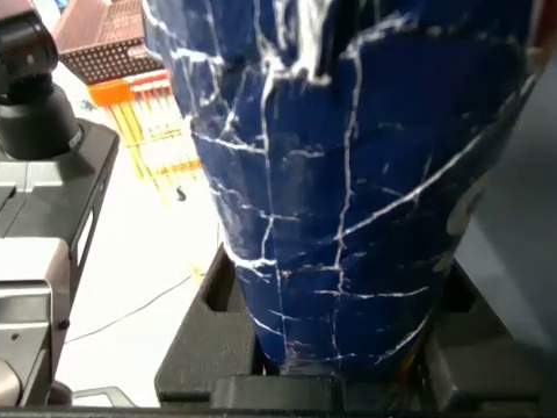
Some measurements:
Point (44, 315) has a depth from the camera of 347 mm.
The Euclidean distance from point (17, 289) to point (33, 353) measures 63 mm.
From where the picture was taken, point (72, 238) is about 395 mm away.
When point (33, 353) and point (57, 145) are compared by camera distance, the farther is point (57, 145).
